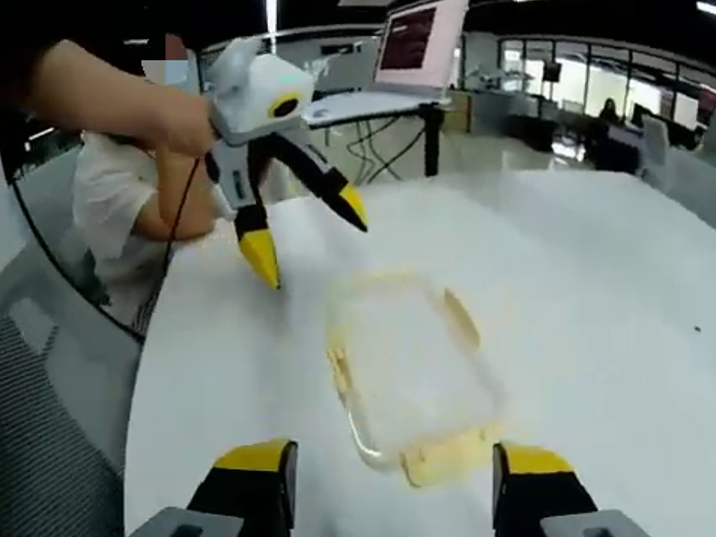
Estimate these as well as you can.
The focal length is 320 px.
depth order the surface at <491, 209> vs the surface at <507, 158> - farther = the surface at <507, 158>
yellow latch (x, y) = <449, 462>
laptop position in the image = <418, 38>
